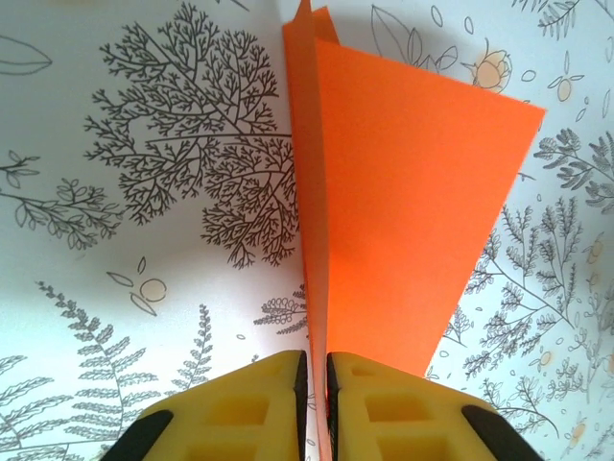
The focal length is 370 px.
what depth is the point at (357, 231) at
4.5 inches
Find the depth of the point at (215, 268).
4.6 inches
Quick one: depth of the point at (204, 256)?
4.5 inches
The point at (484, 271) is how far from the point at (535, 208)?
1.6 inches
